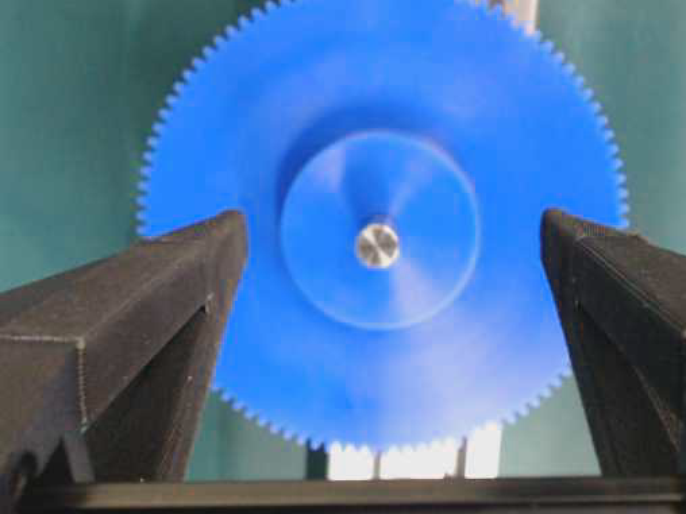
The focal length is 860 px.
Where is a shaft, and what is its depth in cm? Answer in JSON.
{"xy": [376, 246], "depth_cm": 23.8}
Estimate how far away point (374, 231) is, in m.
0.24
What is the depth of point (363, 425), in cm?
25.6
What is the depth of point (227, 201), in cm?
24.5
